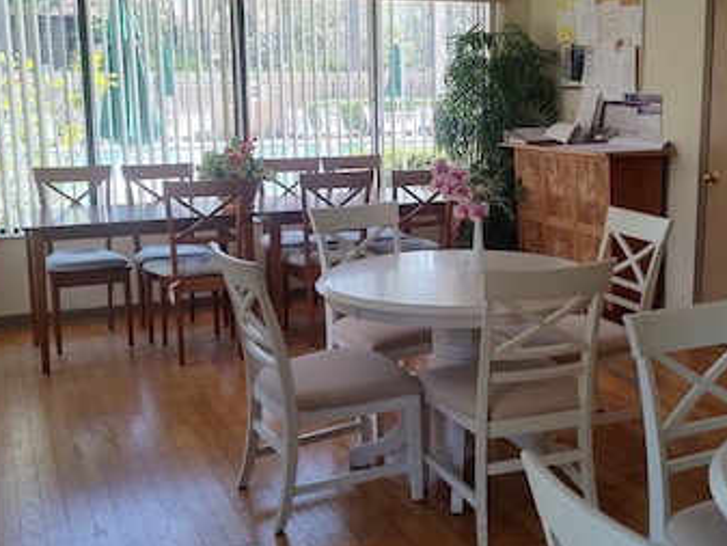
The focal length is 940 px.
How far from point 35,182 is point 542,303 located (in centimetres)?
351

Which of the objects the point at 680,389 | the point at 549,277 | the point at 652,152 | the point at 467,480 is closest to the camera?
the point at 549,277

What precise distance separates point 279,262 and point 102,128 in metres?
1.45

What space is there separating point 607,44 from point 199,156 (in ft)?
8.60

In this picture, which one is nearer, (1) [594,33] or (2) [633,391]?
(2) [633,391]

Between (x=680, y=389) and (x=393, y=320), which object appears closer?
(x=393, y=320)

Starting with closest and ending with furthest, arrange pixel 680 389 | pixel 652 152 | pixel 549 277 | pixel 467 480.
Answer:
pixel 549 277, pixel 467 480, pixel 680 389, pixel 652 152

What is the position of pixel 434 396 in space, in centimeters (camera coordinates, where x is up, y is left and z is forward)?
(-40, -23, 304)

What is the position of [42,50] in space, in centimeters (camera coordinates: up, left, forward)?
(128, 184, 557)

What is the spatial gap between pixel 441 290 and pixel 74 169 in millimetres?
3025

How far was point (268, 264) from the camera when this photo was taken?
5.35 metres

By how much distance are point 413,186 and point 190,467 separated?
251 cm

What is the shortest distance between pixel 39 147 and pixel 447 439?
338 cm

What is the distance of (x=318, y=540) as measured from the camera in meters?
2.98

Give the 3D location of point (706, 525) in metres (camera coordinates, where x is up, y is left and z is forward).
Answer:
(-0.55, -0.74, 1.98)

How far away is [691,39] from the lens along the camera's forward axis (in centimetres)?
490

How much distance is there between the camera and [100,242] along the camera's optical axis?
586cm

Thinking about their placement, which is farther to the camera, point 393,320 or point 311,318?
point 311,318

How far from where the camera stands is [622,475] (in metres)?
3.33

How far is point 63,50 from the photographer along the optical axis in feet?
18.4

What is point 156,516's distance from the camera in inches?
126

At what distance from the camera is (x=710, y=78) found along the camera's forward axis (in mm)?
4759

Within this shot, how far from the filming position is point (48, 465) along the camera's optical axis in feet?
12.1
